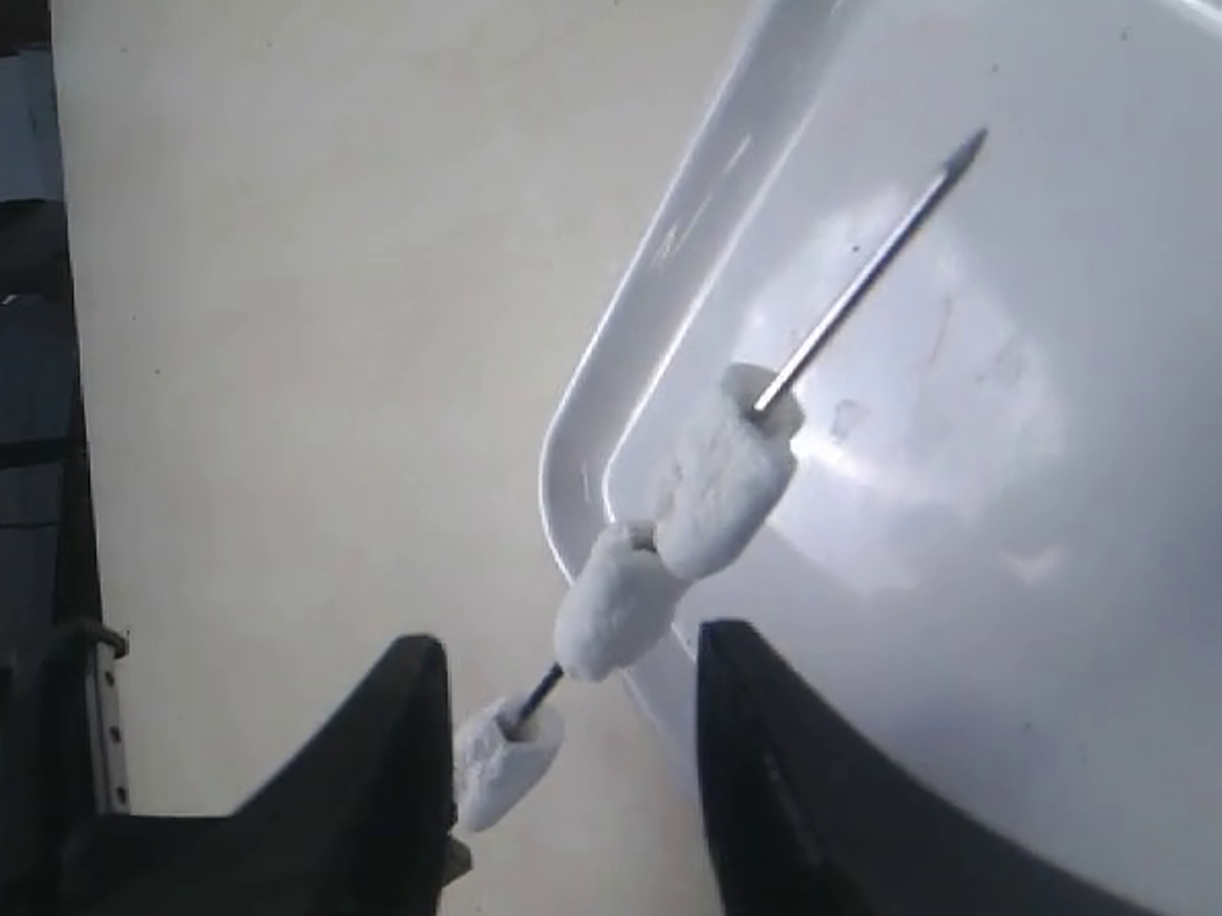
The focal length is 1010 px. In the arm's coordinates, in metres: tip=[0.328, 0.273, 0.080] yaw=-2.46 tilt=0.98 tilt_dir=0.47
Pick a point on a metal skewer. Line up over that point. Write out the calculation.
Metal skewer: pixel (968, 150)
Spot straight below the gripper: (1033, 581)
Offset right in the picture ~ -0.021 m
Offset up in the picture ~ 0.074 m
Picture right, in the arm's axes = (cos(yaw), sin(yaw)) = (cos(-2.46), sin(-2.46)) = (-0.777, -0.630)
Picture up, in the arm's axes = (-sin(yaw), cos(yaw)) = (0.630, -0.777)
Move = offset right * picture right + offset up * picture up = -0.021 * (-0.777, -0.630) + 0.074 * (0.630, -0.777) = (0.063, -0.044) m
Target = tip + move = (0.328, 0.273) + (0.063, -0.044) = (0.391, 0.229) m
Distance to move = sqrt(0.063**2 + (-0.044)**2) = 0.077 m
Lined up before moving (within 0.02 m)? 0.077 >= 0.02, so no
